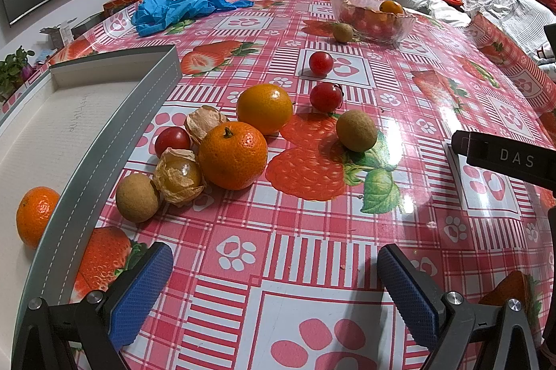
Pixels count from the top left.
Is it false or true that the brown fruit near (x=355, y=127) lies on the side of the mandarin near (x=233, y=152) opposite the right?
False.
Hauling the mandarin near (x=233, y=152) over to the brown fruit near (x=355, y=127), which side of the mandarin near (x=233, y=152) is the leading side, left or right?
Right.
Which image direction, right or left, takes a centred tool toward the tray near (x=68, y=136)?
Left.
